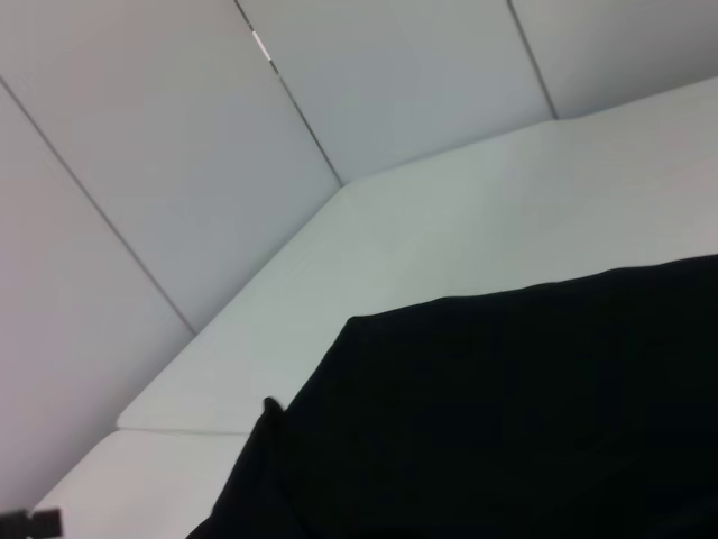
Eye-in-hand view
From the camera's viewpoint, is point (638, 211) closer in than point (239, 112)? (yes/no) yes
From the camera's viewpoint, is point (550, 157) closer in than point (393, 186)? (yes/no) yes
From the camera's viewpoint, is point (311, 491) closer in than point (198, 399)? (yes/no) yes
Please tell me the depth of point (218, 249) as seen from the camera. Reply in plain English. Roughly 39.7 inches from the viewpoint.
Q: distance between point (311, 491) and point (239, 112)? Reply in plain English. About 26.9 inches, straight-line.
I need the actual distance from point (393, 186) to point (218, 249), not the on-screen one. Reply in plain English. I get 11.0 inches.
